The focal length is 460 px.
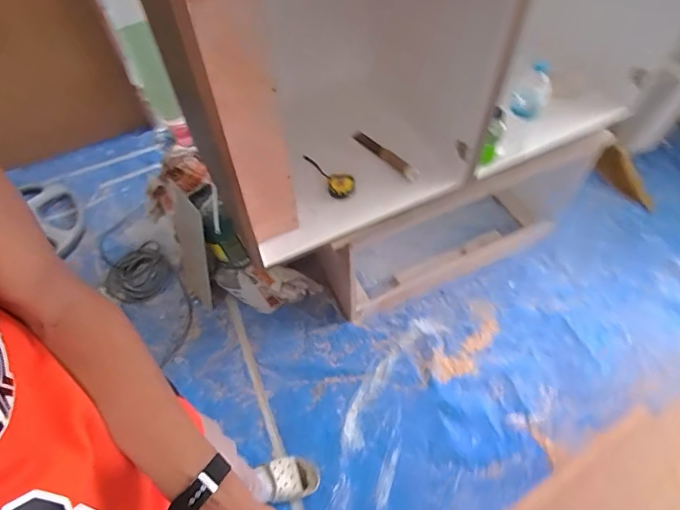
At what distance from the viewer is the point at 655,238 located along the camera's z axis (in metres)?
1.78

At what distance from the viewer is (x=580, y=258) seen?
5.661ft

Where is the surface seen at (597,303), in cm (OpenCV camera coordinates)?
(91.5, 17.2, 162.5)

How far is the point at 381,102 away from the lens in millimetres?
1297

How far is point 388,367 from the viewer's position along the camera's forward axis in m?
1.50

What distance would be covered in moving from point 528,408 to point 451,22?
1.11 m

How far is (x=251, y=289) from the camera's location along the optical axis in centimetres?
149.2

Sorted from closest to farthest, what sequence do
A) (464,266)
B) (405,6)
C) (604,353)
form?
(405,6) < (604,353) < (464,266)

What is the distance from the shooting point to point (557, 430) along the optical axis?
1417mm

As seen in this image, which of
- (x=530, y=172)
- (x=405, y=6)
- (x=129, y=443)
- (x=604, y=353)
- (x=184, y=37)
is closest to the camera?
(x=129, y=443)

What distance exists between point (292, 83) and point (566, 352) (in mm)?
1221

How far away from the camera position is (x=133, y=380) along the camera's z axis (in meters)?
0.42

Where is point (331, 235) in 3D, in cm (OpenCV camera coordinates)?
(-2.2, -5.1, 117.4)

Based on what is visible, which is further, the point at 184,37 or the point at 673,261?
the point at 673,261

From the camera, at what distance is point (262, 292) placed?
148.3 cm

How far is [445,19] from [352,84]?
33.7 cm

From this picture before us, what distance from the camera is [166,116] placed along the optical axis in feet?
6.67

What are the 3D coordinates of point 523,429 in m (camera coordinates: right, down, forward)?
(0.549, 0.525, 1.371)

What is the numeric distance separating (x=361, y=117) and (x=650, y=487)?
42.47 inches

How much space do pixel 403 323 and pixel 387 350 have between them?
0.12 meters

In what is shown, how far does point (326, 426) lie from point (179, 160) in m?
0.95

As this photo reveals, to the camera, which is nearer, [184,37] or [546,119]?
[184,37]

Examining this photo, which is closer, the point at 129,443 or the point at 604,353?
the point at 129,443
